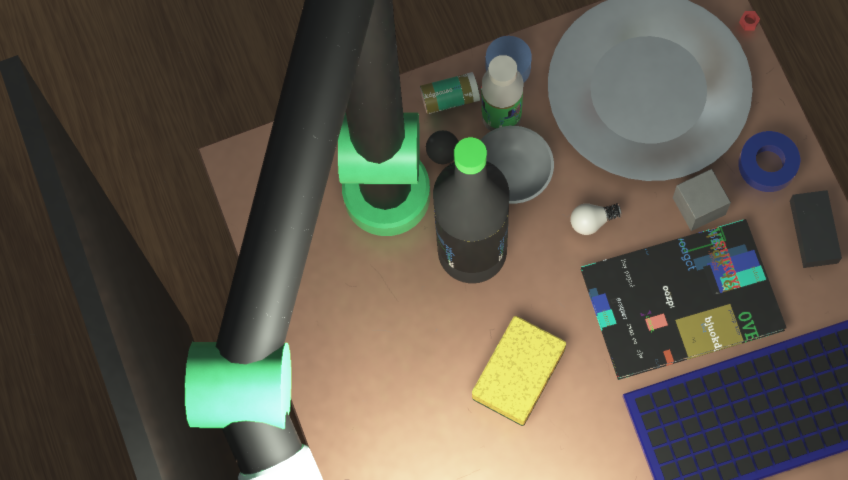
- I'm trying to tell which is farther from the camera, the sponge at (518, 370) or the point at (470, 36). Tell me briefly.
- The point at (470, 36) is farther.
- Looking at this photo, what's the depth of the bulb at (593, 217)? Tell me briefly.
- Roughly 1.85 metres from the viewpoint.
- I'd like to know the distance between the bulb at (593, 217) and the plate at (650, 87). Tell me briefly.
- About 0.18 metres apart.
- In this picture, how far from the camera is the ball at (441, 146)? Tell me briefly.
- It's about 1.87 metres away.
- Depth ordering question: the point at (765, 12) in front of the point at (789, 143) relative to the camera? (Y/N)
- N
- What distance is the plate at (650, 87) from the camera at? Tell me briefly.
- 1.92 metres.
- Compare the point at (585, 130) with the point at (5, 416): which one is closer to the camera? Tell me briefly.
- The closer one is the point at (585, 130).
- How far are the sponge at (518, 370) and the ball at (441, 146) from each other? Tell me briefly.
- About 0.26 metres.
